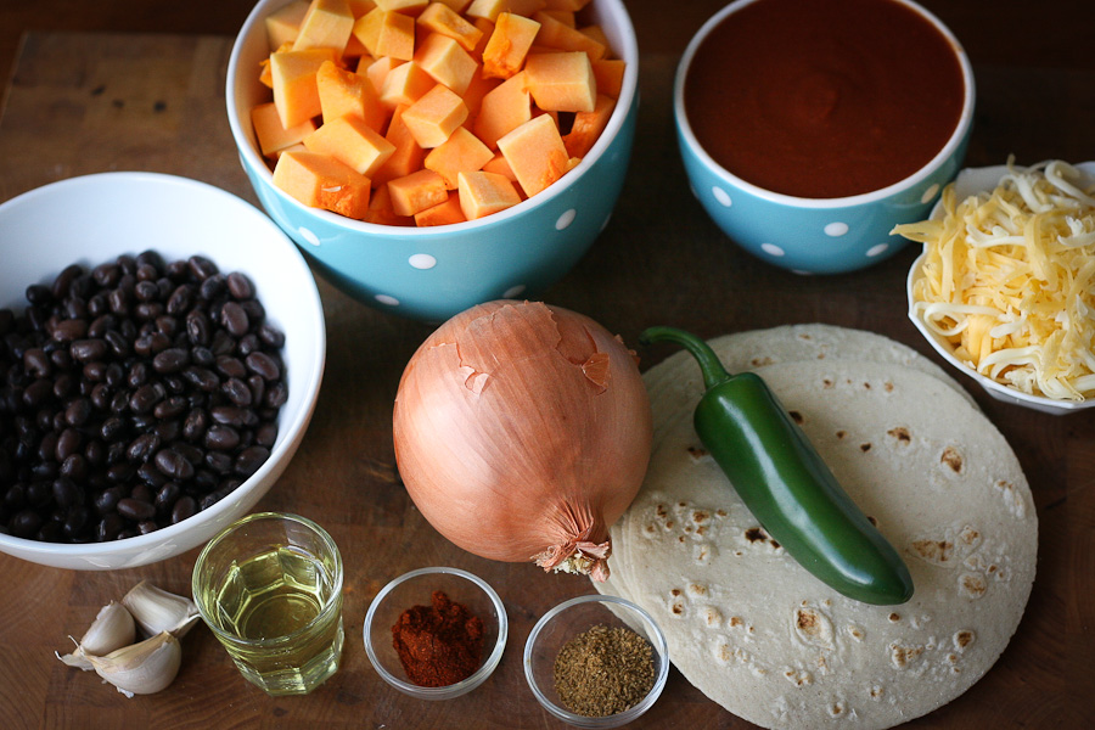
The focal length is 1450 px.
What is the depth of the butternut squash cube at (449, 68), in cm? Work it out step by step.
Opposite edges: (422, 41), (471, 81)
Physical size ≈ 2.3 cm
Size in the image = √((471 − 422)² + (81 − 41)²) = 63 px
Depth = focal length × physical size / size in the image = 1450 × 2.3 / 63 = 52.9 cm
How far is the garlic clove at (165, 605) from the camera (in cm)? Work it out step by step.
Opposite edges: (126, 608), (197, 608)
Physical size ≈ 2.7 cm
Size in the image = 197 − 126 = 71 px
Depth = focal length × physical size / size in the image = 1450 × 2.7 / 71 = 55.1 cm
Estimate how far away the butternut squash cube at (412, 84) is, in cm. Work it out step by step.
Opposite edges: (382, 102), (423, 69)
Physical size ≈ 2.0 cm
Size in the image = √((423 − 382)² + (102 − 69)²) = 53 px
Depth = focal length × physical size / size in the image = 1450 × 2.0 / 53 = 54.7 cm
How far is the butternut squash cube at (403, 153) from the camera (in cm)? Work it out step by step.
Opposite edges: (402, 105), (375, 188)
Physical size ≈ 3.3 cm
Size in the image = √((402 − 375)² + (188 − 105)²) = 87 px
Depth = focal length × physical size / size in the image = 1450 × 3.3 / 87 = 55.0 cm
